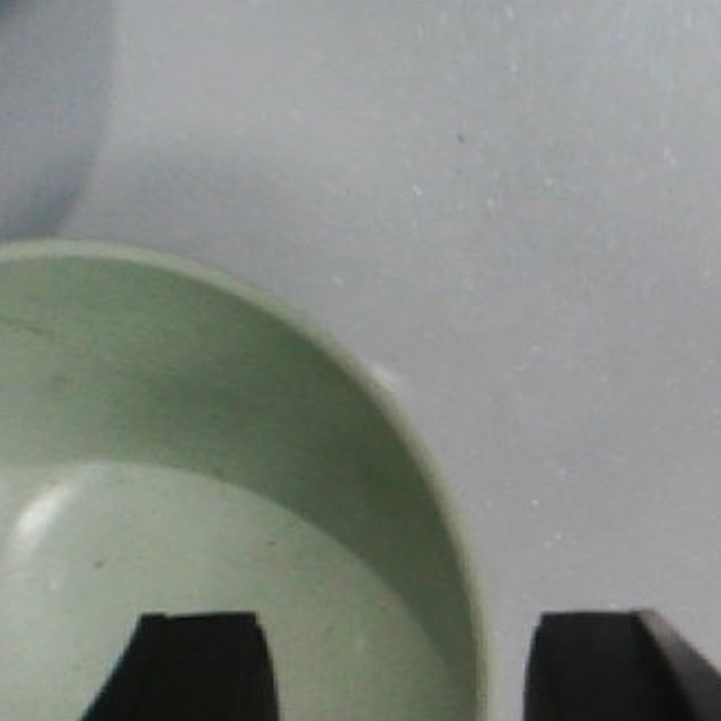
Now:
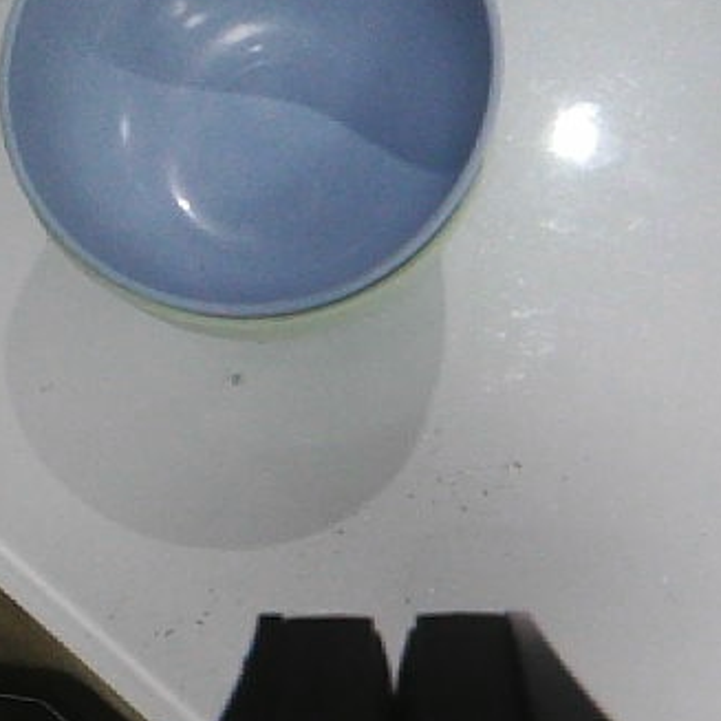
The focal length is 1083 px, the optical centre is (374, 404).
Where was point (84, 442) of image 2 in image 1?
out of view
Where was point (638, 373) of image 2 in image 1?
out of view
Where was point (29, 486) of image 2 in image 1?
out of view
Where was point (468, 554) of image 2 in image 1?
out of view
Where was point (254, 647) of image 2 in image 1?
on the gripper
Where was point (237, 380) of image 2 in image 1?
out of view
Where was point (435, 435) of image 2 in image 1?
out of view
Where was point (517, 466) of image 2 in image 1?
out of view
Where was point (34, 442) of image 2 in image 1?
out of view
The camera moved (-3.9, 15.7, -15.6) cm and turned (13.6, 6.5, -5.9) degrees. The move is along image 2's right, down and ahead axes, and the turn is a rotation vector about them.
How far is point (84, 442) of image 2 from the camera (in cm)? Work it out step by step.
In image 1: out of view, so can't triangulate
Depth ~ 33.6 cm
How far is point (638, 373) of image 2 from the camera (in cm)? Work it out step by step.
In image 1: out of view, so can't triangulate
Depth ~ 34.0 cm
